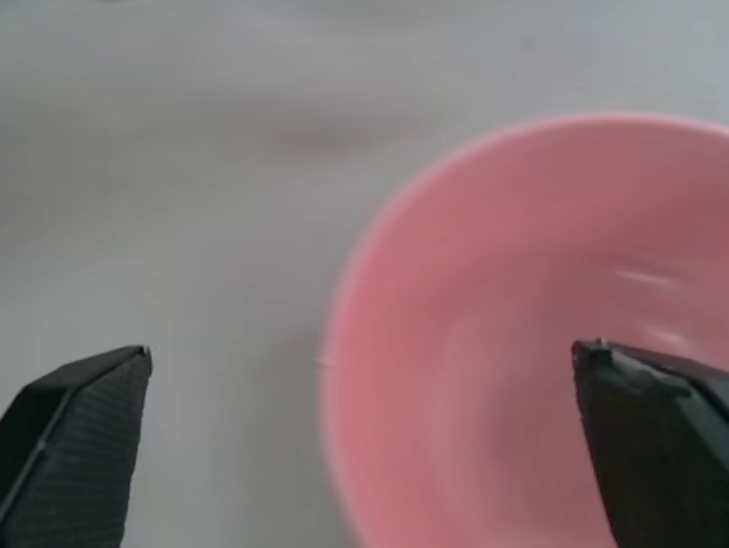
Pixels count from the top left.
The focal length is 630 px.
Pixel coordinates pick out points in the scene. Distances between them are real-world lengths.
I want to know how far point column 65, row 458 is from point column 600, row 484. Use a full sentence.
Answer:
From point column 65, row 458 to point column 600, row 484 it is 7.4 cm.
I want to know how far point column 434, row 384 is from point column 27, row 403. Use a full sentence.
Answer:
From point column 434, row 384 to point column 27, row 403 it is 11.5 cm.
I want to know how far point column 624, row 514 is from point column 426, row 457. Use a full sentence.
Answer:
From point column 624, row 514 to point column 426, row 457 it is 7.7 cm.
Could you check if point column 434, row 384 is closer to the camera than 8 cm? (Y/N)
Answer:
N
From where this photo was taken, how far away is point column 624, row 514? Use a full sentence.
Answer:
Point column 624, row 514 has a depth from the camera of 8.5 cm.
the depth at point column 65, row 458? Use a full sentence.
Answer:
From where the picture was taken, point column 65, row 458 is about 6.4 cm away.
